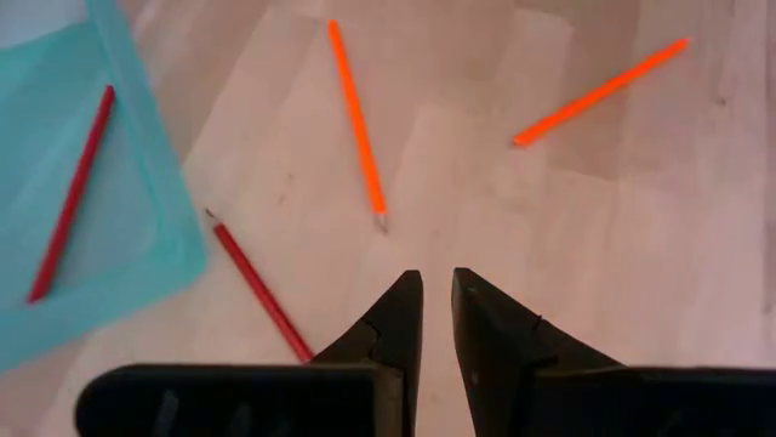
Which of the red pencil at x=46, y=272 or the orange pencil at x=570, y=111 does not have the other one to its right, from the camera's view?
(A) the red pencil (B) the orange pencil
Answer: (B) the orange pencil
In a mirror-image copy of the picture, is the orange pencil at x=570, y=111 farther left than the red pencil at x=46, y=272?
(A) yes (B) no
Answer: (A) yes
